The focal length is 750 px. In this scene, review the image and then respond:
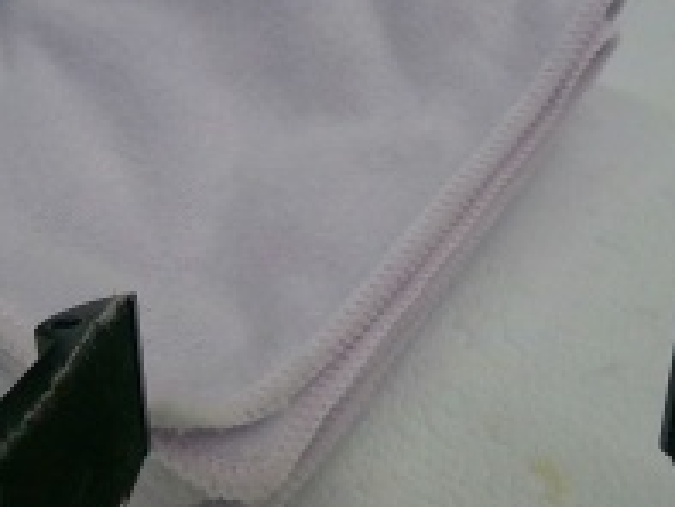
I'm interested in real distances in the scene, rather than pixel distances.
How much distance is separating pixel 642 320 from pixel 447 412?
2.20 inches

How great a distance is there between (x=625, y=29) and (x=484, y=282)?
0.460ft

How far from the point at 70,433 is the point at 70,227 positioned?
9.7cm

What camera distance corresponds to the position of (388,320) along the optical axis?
0.156 metres

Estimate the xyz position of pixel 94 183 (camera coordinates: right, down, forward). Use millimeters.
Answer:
(-58, -16, 177)

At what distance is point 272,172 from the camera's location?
182 mm

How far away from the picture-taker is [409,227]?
16.3 centimetres

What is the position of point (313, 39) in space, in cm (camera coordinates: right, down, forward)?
(-0.6, -5.4, 19.5)

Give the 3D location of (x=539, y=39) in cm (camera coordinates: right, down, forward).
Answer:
(5.0, -5.3, 19.0)

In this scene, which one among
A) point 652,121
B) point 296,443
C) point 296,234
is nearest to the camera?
point 296,443

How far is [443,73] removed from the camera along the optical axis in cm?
19.2

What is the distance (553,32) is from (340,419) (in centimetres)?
11.0

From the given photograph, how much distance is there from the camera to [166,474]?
0.134 metres

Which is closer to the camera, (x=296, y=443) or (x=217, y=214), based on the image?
(x=296, y=443)

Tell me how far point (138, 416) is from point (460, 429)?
0.078 metres

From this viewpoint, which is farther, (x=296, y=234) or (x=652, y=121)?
(x=652, y=121)

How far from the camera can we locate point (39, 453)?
0.075 m

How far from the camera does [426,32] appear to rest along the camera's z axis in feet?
0.640

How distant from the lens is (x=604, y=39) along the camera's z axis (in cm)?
19.3

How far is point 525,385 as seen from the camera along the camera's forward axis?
0.544ft

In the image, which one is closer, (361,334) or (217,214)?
(361,334)

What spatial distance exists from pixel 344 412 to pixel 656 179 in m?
0.122

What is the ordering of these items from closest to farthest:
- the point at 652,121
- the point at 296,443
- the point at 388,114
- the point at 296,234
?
the point at 296,443 < the point at 296,234 < the point at 388,114 < the point at 652,121
